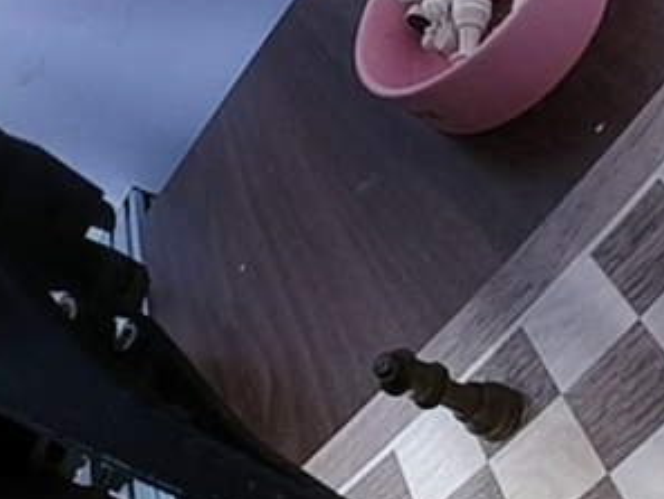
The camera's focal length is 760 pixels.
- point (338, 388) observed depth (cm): 33.0
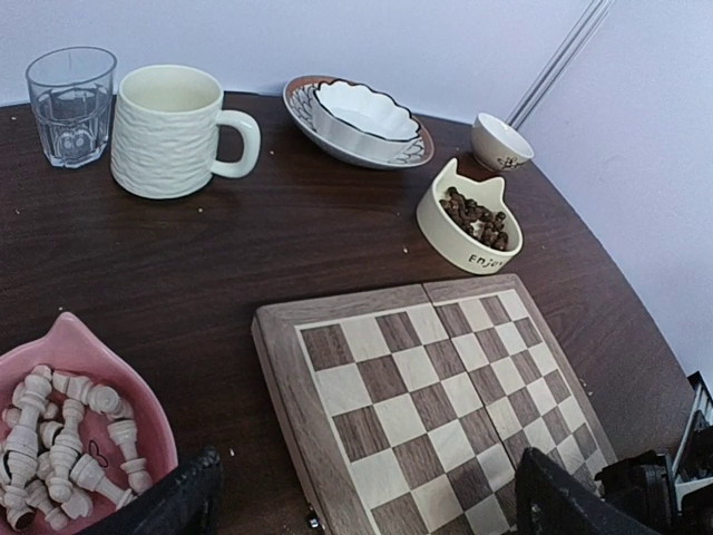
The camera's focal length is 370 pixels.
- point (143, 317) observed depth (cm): 22.5
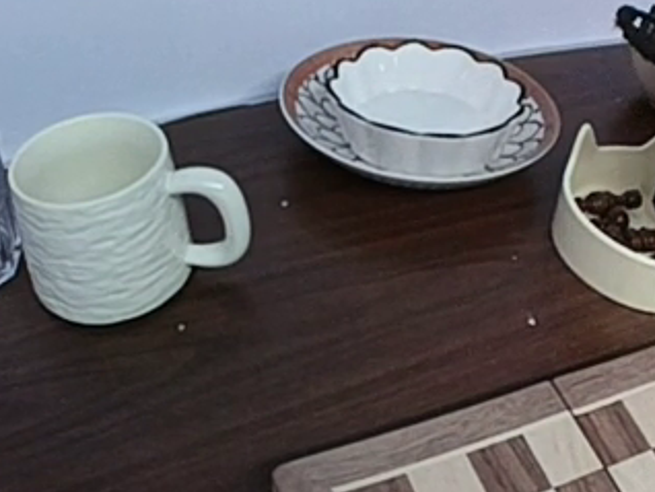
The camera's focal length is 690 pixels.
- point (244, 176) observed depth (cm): 49.0
